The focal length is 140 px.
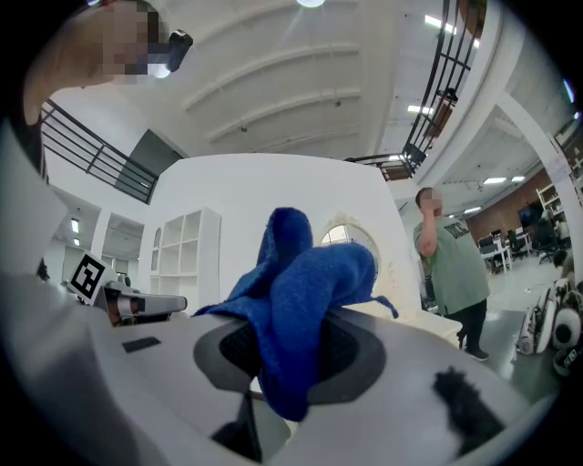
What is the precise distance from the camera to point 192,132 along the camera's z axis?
328.7 centimetres

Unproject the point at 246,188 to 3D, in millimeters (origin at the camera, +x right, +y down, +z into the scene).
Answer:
(-515, -507, 1421)

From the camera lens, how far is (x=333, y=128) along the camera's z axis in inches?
159.64

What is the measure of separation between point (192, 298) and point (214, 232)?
0.764 metres

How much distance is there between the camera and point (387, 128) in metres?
3.294

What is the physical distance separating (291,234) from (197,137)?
5805mm

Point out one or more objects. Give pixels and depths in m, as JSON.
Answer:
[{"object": "blue cloth", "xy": [297, 305], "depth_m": 0.073}]

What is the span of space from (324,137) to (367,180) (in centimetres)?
447.1

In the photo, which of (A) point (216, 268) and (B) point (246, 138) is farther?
(B) point (246, 138)

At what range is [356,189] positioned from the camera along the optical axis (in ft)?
3.662

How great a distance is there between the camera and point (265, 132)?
13.261 feet

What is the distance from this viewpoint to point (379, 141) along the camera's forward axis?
3.585m

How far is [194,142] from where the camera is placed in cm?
361.6

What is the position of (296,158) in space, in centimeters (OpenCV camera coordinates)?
(3.4, -82.8, 137.9)

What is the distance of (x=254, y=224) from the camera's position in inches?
50.05

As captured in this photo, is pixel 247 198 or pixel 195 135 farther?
pixel 195 135

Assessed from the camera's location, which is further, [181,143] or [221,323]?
[181,143]

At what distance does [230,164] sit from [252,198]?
0.770 m
